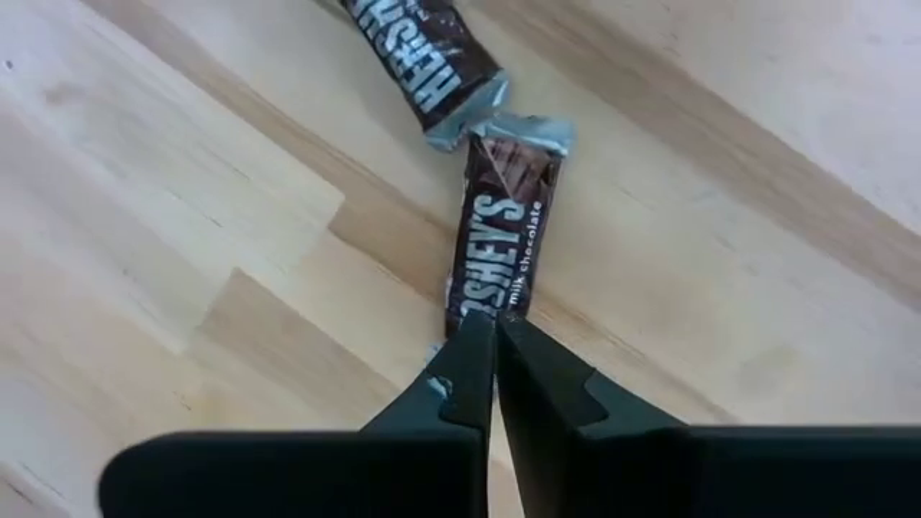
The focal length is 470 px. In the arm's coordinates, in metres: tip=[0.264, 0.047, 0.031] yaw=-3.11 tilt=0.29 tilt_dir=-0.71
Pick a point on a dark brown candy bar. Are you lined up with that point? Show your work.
Dark brown candy bar: at (497, 238)
Where the gripper would land: (516, 304)
Error right in the picture ~ -0.006 m
Error up in the picture ~ 0.019 m
Picture right, in the arm's axes = (cos(yaw), sin(yaw)) = (cos(-3.11), sin(-3.11)) = (-1.000, -0.032)
Picture up, in the arm's axes = (-sin(yaw), cos(yaw)) = (0.032, -1.000)
Move = error right * picture right + error up * picture up = -0.006 * (-1.000, -0.032) + 0.019 * (0.032, -1.000) = (0.007, -0.019) m
New position = tip + move = (0.264, 0.047) + (0.007, -0.019) = (0.271, 0.028) m
Length of the move = sqrt(0.007**2 + (-0.019)**2) = 0.02025 m
Lined up (within 0.02 m)? 0.02025 >= 0.02, so no
